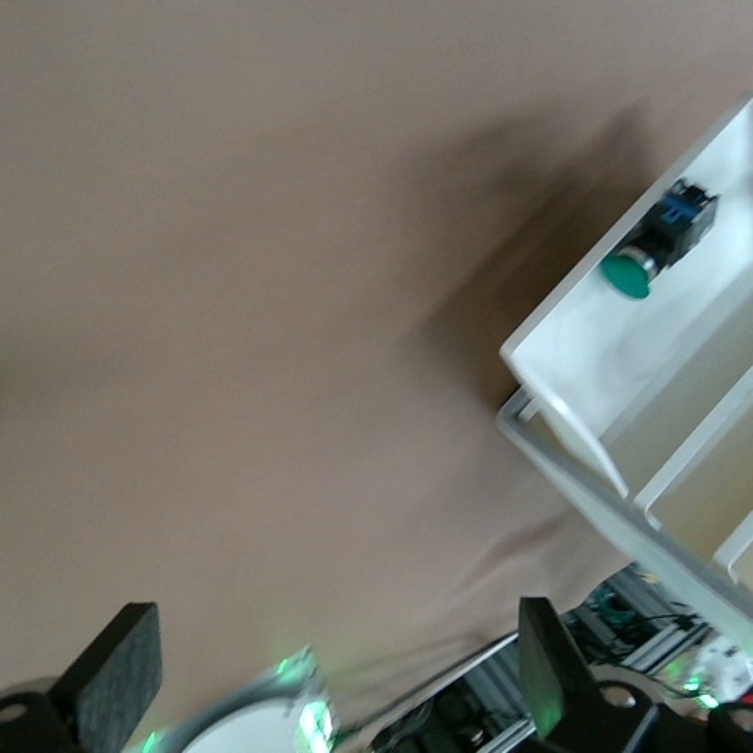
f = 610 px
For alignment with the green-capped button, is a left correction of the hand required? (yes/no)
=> No
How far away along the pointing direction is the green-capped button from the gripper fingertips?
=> Approximately 9.1 inches
